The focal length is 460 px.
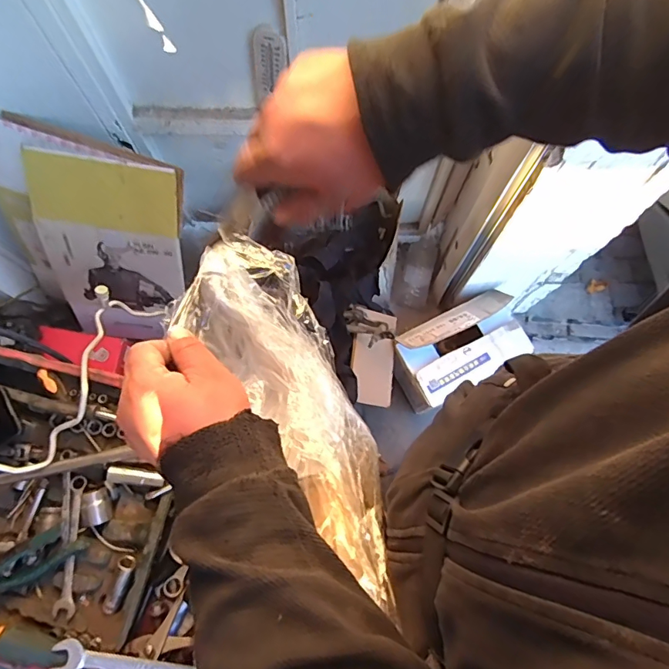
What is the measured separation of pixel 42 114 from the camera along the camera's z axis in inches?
42.11

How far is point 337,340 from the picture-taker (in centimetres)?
124.8

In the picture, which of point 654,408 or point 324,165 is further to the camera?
point 324,165

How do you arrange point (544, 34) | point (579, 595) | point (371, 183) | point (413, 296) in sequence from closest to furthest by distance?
point (579, 595) → point (544, 34) → point (371, 183) → point (413, 296)

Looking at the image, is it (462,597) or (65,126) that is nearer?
(462,597)

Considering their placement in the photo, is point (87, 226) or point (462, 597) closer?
point (462, 597)

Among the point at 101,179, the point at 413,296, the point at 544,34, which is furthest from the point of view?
the point at 413,296

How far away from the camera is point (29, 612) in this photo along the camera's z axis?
0.615 m

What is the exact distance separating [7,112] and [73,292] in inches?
18.48

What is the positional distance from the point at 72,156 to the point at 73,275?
362 millimetres

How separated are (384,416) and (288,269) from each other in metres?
0.988

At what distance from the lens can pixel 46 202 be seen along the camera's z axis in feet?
3.492

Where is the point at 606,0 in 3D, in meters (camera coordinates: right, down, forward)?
(0.153, -0.188, 0.258)

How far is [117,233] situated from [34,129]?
28.3 centimetres

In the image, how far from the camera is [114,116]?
1074 millimetres

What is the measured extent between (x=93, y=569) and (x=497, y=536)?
611 mm

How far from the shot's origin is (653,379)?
0.229m

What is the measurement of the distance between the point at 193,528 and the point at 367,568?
0.466 ft

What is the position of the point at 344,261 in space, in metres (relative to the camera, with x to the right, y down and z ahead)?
(0.028, -0.209, 1.316)

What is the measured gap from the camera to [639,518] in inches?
7.67

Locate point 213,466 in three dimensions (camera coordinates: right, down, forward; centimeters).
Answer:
(-8.7, 9.4, 32.8)

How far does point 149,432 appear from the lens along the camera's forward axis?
0.340m

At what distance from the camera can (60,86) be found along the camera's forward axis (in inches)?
39.50
